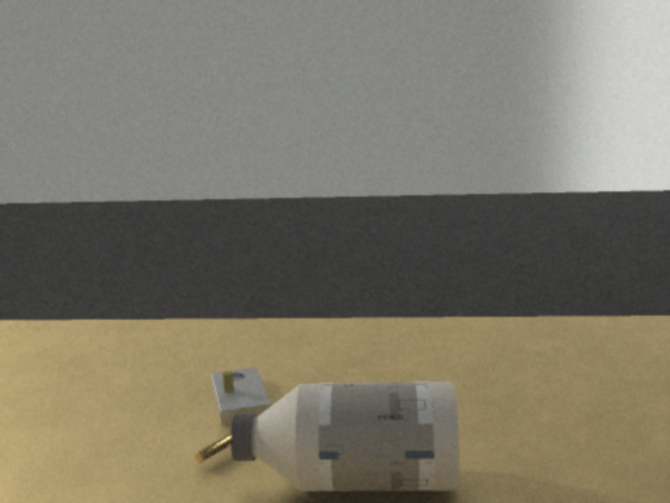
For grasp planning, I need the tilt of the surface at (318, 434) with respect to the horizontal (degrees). 59 deg.
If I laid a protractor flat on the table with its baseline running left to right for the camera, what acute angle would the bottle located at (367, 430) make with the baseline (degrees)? 3 deg.
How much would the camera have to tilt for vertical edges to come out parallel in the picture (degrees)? 15 deg.
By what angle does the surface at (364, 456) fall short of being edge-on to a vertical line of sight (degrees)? 7 deg.
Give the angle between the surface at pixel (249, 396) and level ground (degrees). 0 deg.
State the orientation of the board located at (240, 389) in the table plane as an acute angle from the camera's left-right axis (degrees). 76 deg.
